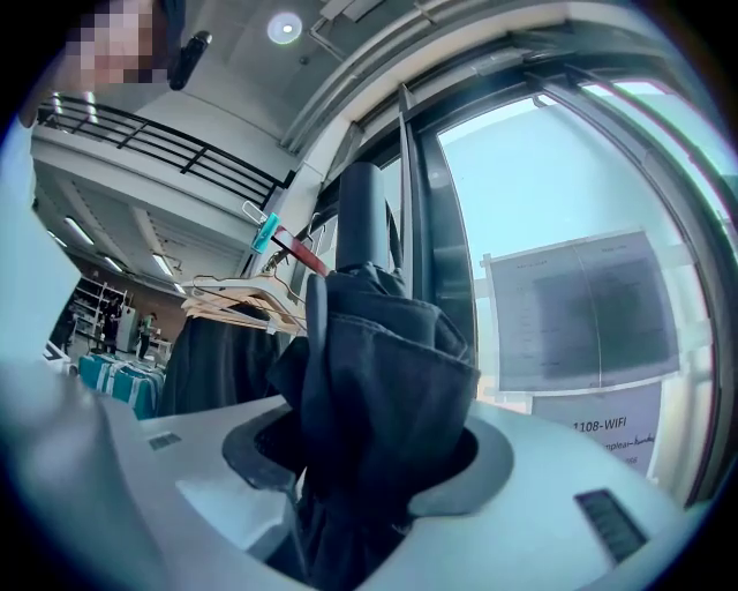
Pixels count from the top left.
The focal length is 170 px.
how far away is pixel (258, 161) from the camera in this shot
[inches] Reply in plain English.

Pixel (258, 161) is at a depth of 80.2 in.

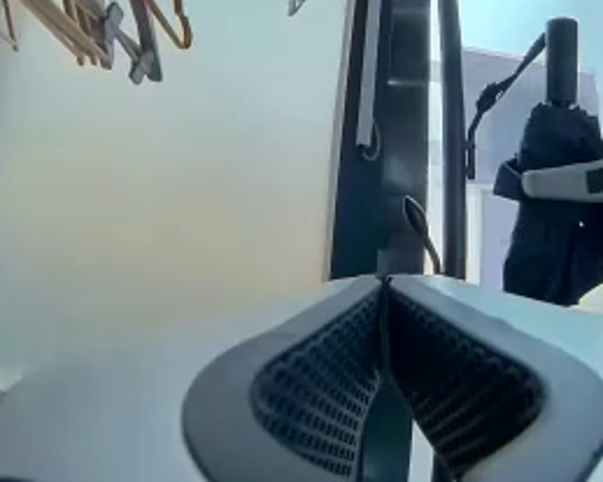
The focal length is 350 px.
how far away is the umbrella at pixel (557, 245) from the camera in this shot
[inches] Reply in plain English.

The umbrella at pixel (557, 245) is at a depth of 9.8 in.

